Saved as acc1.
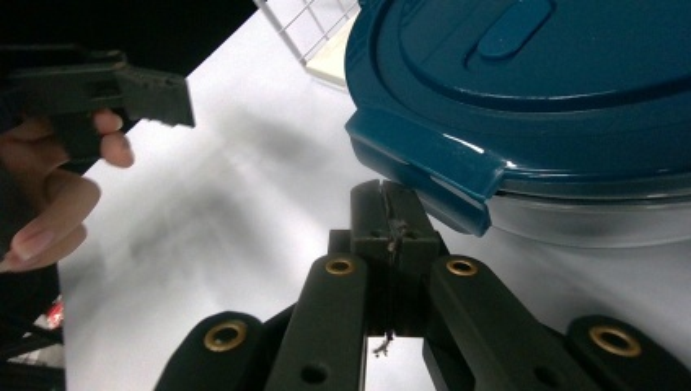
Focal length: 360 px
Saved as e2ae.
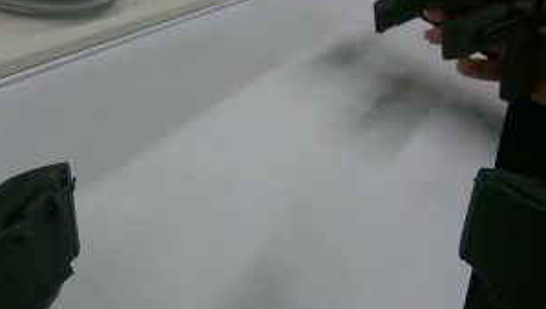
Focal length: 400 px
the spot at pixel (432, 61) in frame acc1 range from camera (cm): 11.1
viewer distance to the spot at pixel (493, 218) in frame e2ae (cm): 8.5
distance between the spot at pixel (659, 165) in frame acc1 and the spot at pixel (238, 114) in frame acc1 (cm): 29.6
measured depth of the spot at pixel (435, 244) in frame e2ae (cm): 24.9
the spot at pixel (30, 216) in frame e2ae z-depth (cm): 6.3
